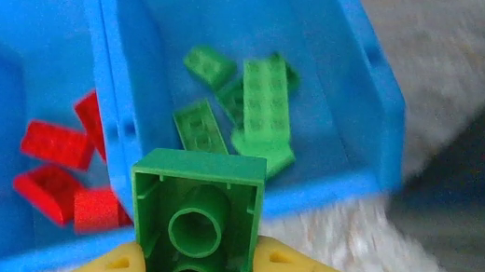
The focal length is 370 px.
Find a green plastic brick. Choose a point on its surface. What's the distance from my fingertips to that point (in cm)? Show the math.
Where the fingertips would meet: at (197, 263), depth ≈ 9.3 cm
Green plastic brick: at (197, 199), depth ≈ 8.4 cm
Forward = object depth − fingertip depth = 8.4 − 9.3 = -0.9 cm
Right of the fingertips ≈ 0.0 cm
Down from the fingertips ≈ -1.8 cm
Distance = √(forward² + right² + down²) = √((-0.9)² + 0.0² + (-1.8)²) = 2.0 cm
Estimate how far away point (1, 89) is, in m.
0.347
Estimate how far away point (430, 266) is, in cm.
25.5
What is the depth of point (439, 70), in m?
0.288
